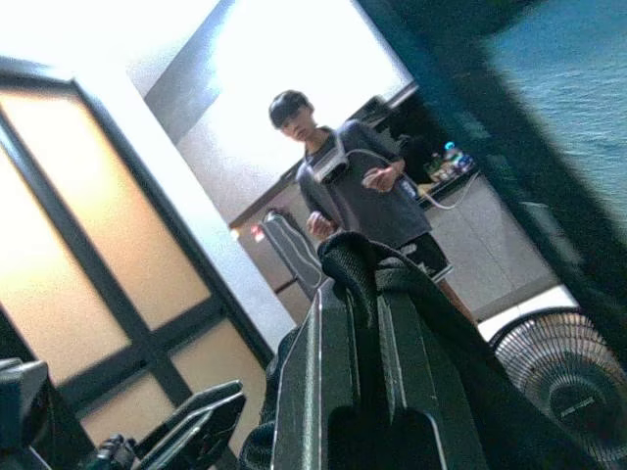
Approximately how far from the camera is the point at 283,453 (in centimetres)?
6.3

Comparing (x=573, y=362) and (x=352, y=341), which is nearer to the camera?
(x=352, y=341)

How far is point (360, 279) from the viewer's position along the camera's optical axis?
0.092m

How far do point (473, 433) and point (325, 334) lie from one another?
3.0cm

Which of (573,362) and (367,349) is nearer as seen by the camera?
(367,349)

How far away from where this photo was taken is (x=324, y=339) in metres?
0.077

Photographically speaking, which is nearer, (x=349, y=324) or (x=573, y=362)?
(x=349, y=324)

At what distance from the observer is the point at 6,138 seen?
47.01 inches

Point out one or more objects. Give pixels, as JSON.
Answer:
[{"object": "person", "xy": [367, 201]}]

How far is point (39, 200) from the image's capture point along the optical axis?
3.820ft

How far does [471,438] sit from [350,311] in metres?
0.032

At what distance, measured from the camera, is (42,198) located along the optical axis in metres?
1.174

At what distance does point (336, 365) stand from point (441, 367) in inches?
0.79

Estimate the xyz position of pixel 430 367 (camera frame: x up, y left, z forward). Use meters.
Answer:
(-0.025, -0.021, 0.073)

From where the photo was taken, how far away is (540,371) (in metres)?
0.709

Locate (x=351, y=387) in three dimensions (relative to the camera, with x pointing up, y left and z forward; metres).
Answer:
(-0.027, -0.006, 0.068)

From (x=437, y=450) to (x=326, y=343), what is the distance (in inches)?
1.00

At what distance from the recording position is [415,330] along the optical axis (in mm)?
81
